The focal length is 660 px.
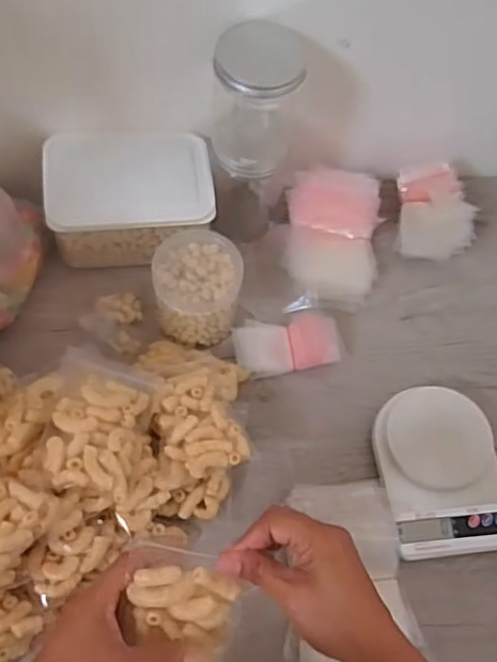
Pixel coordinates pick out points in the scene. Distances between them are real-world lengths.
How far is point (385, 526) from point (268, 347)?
23.4 cm

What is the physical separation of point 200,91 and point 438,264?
0.346 m

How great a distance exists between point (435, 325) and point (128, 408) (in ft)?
1.287

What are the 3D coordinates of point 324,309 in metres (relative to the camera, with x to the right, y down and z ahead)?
(0.086, -0.021, 0.775)

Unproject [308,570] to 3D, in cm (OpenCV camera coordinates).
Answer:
(3.8, 15.4, 40.7)

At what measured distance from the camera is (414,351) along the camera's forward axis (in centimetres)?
78.7

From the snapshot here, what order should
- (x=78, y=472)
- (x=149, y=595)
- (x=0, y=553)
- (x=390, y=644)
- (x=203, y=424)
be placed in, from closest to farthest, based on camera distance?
(x=390, y=644)
(x=149, y=595)
(x=0, y=553)
(x=78, y=472)
(x=203, y=424)

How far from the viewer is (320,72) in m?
0.734

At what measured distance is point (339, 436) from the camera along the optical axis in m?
0.739

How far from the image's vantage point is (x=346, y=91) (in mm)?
757

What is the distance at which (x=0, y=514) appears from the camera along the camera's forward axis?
0.532 meters

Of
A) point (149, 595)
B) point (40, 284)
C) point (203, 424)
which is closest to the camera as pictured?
point (149, 595)

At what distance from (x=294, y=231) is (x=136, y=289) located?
203 mm

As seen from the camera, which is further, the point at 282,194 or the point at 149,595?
the point at 282,194

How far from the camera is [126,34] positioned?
69.1cm

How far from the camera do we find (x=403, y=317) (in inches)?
31.62

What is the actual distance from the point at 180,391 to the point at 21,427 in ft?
0.517

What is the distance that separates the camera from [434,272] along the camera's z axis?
0.833 meters

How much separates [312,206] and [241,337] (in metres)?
0.188

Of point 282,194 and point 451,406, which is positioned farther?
point 282,194

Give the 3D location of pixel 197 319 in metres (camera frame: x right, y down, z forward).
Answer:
(-0.056, -0.008, 0.705)

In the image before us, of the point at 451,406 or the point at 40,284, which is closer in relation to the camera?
the point at 451,406

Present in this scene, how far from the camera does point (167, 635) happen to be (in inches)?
16.85
